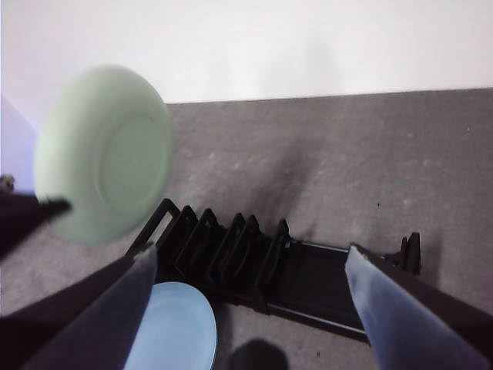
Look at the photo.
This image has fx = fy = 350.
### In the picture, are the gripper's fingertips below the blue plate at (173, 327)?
No.

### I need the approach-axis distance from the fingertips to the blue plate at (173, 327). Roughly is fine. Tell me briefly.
Around 29 centimetres forward.

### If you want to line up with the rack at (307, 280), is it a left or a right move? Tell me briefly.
Easy: right.

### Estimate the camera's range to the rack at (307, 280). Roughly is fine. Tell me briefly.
Estimated at 49 centimetres.

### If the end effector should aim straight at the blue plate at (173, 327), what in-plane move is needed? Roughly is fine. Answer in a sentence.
Adjust 12 centimetres to the left and 31 centimetres down.

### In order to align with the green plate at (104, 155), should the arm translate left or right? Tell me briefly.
The green plate at (104, 155)? left.

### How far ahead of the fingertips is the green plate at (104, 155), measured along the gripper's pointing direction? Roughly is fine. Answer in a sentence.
The green plate at (104, 155) is 18 centimetres ahead.

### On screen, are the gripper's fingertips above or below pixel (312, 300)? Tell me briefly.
In the image, the gripper's fingertips are above pixel (312, 300).

